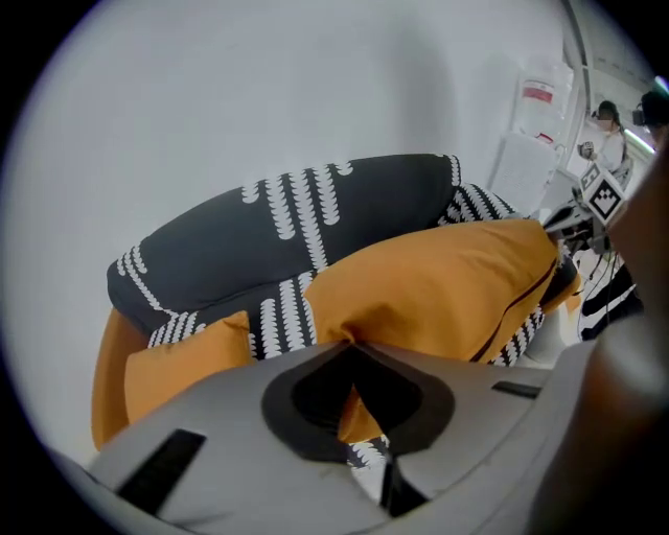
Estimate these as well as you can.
1. Could you estimate how far the spot at pixel <468, 155> is from the camera?
[A] 109 cm
[B] 51 cm
[B] 51 cm
2. From the camera, how far is the spot at pixel <286, 323>?
[A] 39 cm
[B] 23 cm
[A] 39 cm
3. Can you tell how far the spot at pixel <228, 292> is from the camera?
[A] 32 cm
[B] 45 cm
[B] 45 cm
